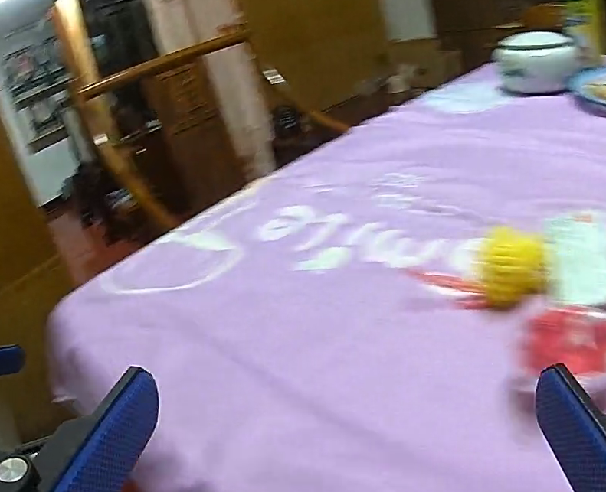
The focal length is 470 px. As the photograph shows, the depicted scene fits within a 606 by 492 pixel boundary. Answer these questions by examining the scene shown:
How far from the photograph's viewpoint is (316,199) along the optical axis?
0.482m

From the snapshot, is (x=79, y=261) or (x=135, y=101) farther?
(x=135, y=101)

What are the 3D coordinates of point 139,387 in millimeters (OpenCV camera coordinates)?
(-41, 35, 108)

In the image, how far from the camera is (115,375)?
29.8 centimetres

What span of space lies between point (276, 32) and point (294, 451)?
216.1 cm

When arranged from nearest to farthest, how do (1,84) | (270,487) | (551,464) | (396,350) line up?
(551,464), (270,487), (396,350), (1,84)

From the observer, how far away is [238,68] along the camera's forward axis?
77.51 inches

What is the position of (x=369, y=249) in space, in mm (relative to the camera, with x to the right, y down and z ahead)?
(52, 3, 370)

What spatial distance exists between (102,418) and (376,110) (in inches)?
87.22

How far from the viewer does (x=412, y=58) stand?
2.365 meters

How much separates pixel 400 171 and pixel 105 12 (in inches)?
154.33

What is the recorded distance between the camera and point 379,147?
1.882 feet

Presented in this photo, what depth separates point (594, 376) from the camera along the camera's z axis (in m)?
0.168

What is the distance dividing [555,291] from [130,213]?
135.18 inches

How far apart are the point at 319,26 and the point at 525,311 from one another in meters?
2.297

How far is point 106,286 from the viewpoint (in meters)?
0.425

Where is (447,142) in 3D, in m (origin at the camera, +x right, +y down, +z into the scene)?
(0.171, -0.123, 0.533)

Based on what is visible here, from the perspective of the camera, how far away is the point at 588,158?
0.406m

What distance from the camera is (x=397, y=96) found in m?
2.319

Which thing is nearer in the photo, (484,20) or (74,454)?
(74,454)

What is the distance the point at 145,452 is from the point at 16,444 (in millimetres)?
1511

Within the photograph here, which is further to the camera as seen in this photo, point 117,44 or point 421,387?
point 117,44

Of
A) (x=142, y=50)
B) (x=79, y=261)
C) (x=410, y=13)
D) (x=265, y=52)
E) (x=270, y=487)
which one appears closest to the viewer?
(x=270, y=487)
